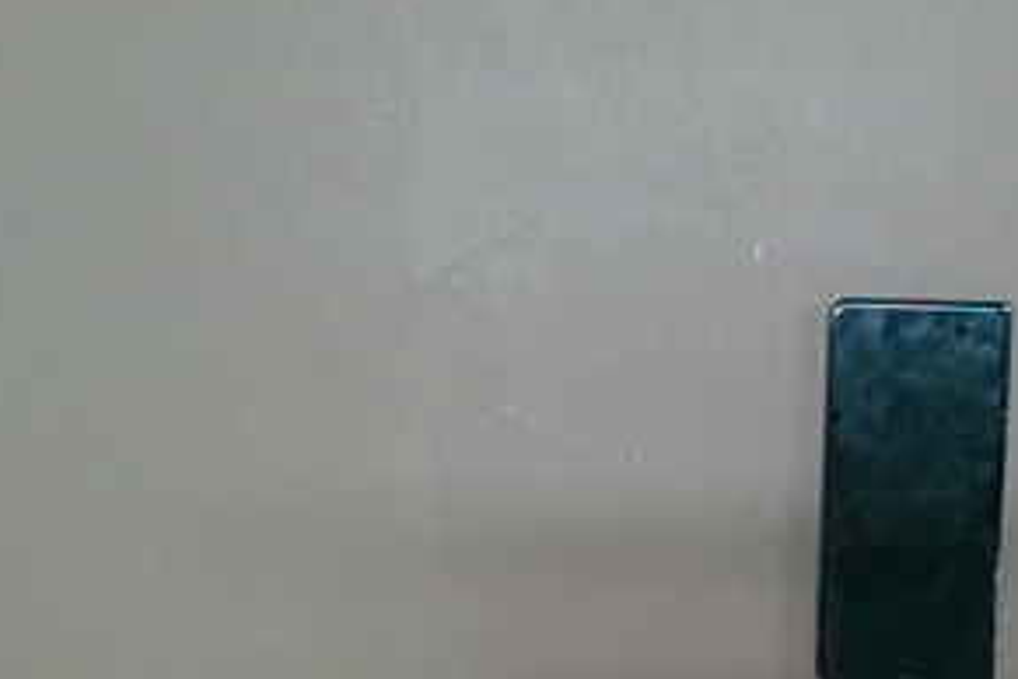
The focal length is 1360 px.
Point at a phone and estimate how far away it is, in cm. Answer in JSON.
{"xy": [918, 369], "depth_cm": 53.5}
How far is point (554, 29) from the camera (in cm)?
52.4
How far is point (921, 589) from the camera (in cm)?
54.7
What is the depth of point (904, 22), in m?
0.521
